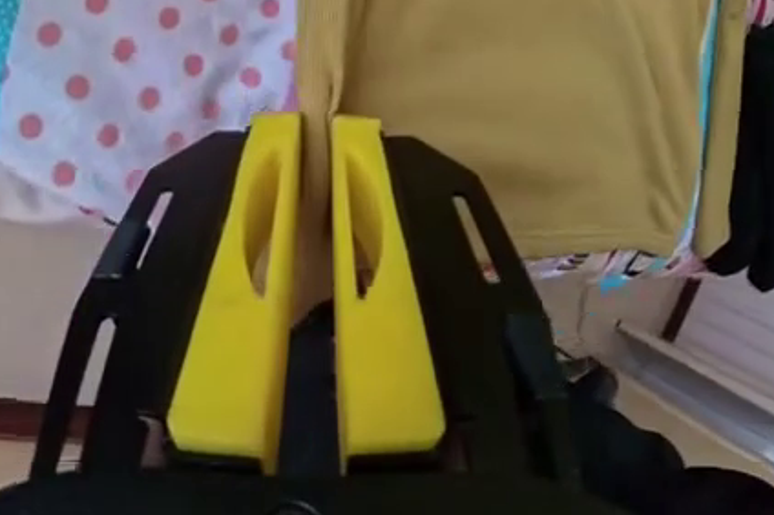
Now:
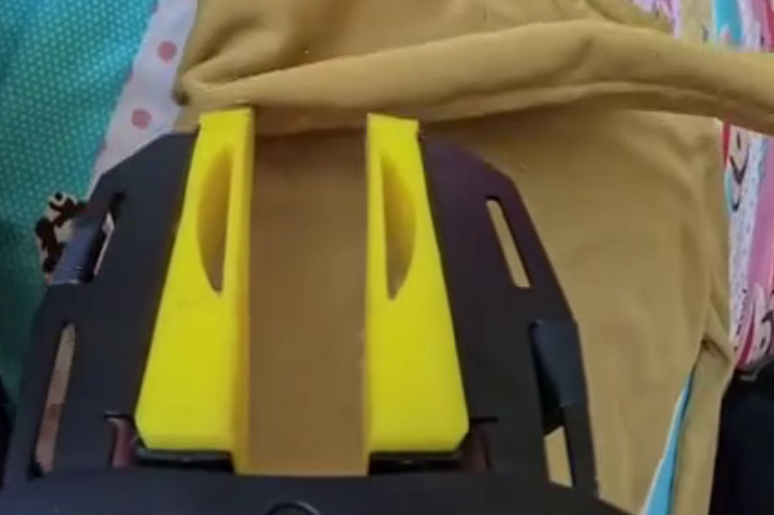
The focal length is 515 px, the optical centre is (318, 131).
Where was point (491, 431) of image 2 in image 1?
on the gripper
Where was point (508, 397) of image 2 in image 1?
on the gripper
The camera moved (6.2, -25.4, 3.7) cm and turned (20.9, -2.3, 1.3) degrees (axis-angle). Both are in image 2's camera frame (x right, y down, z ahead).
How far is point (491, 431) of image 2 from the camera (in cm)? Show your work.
Match in image 1: it moves with the camera, so can't triangulate
Estimated depth ≈ 6.2 cm
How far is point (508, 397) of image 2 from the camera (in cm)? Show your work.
Match in image 1: it moves with the camera, so can't triangulate
Estimated depth ≈ 6.6 cm
